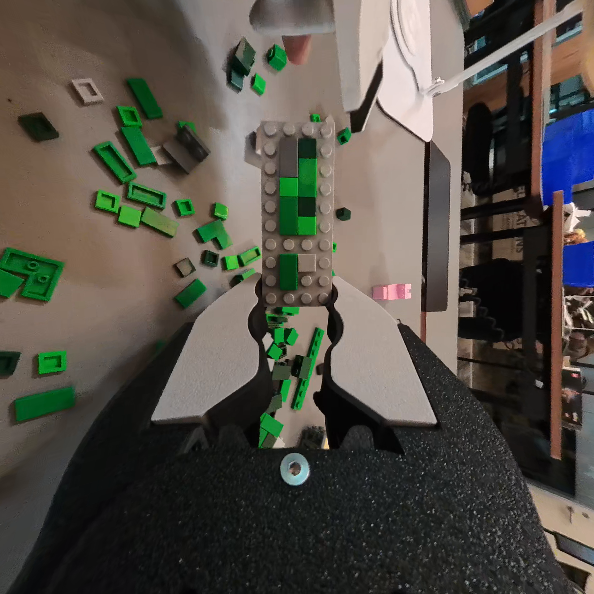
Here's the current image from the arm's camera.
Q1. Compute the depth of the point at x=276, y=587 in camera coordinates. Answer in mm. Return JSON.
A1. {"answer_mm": 36}

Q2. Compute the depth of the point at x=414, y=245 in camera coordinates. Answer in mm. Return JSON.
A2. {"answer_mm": 333}

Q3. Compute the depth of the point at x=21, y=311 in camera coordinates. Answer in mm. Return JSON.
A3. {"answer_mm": 94}

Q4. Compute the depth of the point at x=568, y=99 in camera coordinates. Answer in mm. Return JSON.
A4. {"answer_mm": 2534}

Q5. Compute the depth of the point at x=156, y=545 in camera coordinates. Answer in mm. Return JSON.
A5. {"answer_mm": 40}

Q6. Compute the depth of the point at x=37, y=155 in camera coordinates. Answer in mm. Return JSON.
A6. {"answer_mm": 96}

